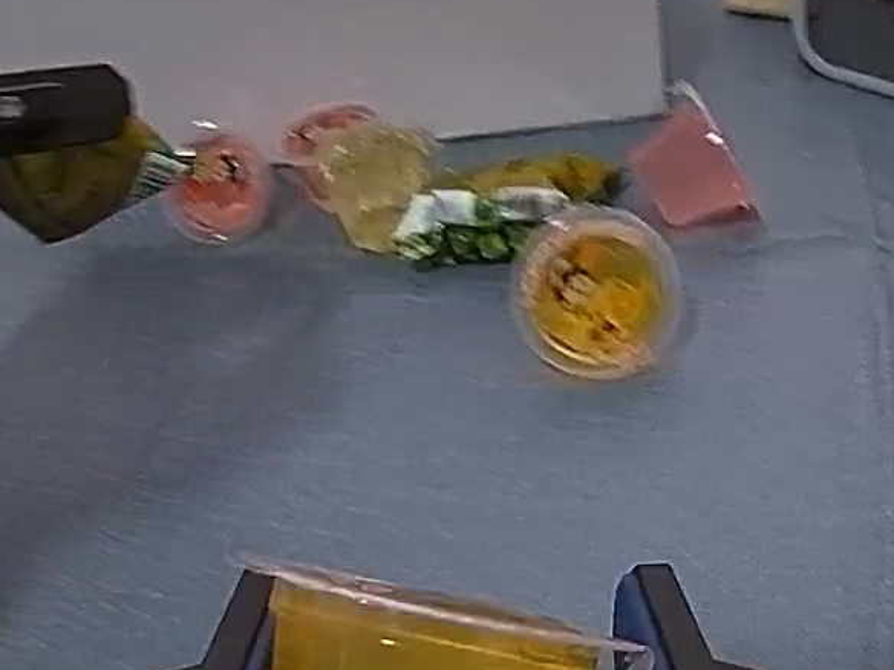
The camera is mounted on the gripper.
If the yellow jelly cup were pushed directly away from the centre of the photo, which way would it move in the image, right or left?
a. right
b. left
a. right
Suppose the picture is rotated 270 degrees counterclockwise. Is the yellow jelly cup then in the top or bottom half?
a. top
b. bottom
b. bottom
